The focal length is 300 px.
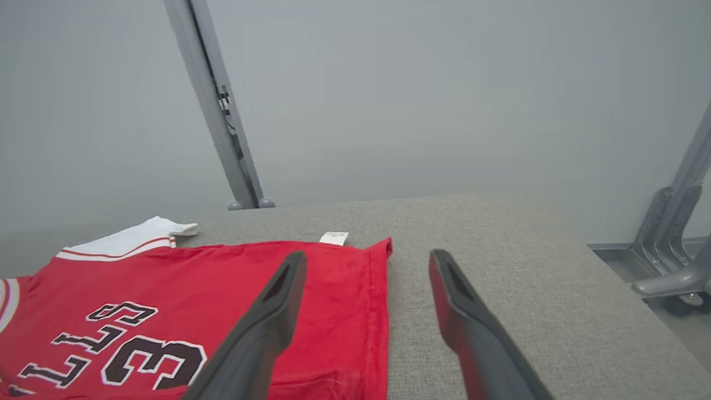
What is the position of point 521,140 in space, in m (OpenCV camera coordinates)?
(0.344, -0.123, 0.634)

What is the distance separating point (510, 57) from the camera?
56.9 centimetres

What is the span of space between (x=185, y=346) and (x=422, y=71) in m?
0.573

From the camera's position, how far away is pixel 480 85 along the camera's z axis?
1.954 feet

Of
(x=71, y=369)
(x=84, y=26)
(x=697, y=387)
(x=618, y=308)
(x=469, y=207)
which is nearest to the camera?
(x=697, y=387)

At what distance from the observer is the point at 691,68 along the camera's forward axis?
1.760ft

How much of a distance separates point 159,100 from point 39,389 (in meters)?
0.579

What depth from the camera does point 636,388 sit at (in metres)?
0.181

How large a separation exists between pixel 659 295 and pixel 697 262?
0.103m

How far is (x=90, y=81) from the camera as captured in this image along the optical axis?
2.062 feet

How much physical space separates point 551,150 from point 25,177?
4.031ft

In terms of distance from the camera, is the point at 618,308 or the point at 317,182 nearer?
the point at 618,308

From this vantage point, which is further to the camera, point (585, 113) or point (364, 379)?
point (585, 113)

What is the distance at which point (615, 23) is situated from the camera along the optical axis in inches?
20.64

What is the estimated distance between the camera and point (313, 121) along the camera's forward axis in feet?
2.155

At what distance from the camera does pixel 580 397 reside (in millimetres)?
179

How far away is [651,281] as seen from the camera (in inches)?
23.65

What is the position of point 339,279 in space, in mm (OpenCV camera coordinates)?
(-14, 67, 253)

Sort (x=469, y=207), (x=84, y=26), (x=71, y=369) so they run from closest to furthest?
(x=71, y=369), (x=469, y=207), (x=84, y=26)

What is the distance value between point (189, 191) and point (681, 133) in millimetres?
1077

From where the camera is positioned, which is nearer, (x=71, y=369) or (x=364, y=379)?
(x=364, y=379)

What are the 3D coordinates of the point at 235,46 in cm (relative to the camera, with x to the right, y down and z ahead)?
(-22.5, -28.7, 60.4)

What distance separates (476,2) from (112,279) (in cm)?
65.7
